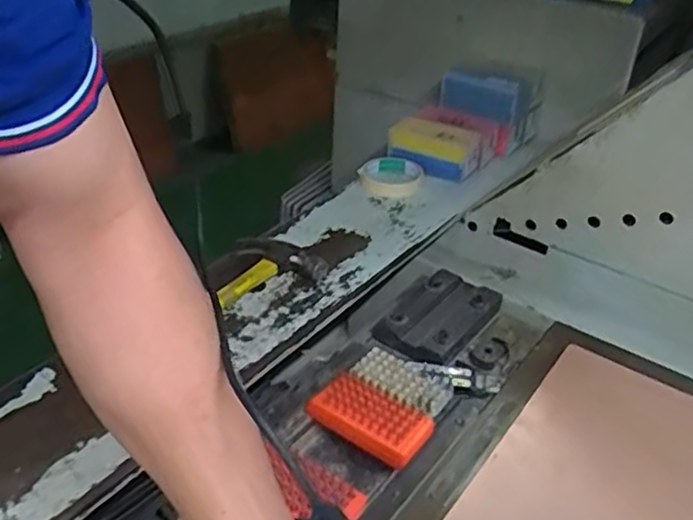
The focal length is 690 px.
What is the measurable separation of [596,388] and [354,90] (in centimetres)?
72.9

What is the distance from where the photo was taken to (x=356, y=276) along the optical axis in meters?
0.784

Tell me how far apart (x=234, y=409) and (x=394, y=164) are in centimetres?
68.3

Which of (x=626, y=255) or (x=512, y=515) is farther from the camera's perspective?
(x=512, y=515)

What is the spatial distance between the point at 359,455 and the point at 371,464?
0.015 m

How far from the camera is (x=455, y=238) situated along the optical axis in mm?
962

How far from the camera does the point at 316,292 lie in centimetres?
75.1

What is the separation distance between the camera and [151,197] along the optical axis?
1.290ft

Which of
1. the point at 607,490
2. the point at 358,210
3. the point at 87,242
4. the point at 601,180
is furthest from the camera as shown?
the point at 607,490

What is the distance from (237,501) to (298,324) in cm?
33.8

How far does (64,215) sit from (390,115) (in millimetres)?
974

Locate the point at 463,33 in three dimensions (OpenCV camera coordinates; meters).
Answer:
(0.197, -0.382, 1.156)

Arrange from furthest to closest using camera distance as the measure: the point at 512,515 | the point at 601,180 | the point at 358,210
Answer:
the point at 512,515
the point at 358,210
the point at 601,180

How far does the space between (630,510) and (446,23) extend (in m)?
0.837

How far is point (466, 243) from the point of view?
3.119ft

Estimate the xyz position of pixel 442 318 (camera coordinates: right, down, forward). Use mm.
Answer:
(114, 69, 811)

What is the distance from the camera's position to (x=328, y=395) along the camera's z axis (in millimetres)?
681

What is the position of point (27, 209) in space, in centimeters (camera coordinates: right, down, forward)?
(-16.7, -2.7, 36.0)

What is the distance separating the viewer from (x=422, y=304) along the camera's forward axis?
849mm

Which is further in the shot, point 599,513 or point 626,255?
point 599,513

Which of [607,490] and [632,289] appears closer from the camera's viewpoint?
[632,289]

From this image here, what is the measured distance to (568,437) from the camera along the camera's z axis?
1089mm

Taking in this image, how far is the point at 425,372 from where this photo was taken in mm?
727
